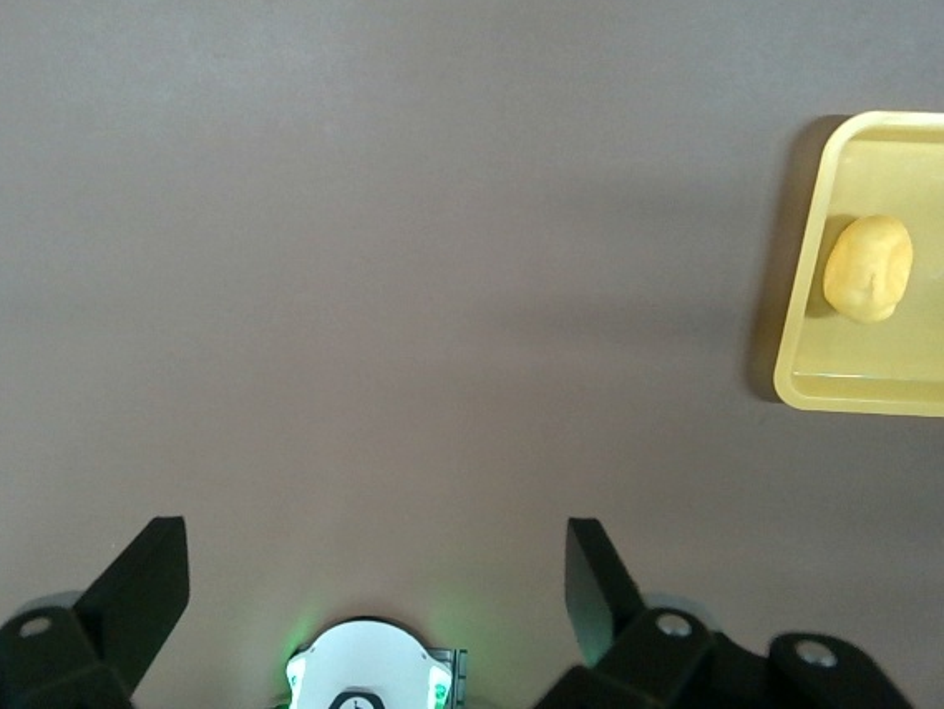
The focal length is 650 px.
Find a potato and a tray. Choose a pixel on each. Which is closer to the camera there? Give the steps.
Potato: at (871, 268), depth ≈ 52.6 cm
Tray: at (878, 392), depth ≈ 58.2 cm
Comparison: 52.6 < 58.2
Closer: potato
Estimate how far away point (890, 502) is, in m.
0.624
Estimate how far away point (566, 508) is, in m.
0.650
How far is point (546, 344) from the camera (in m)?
0.601
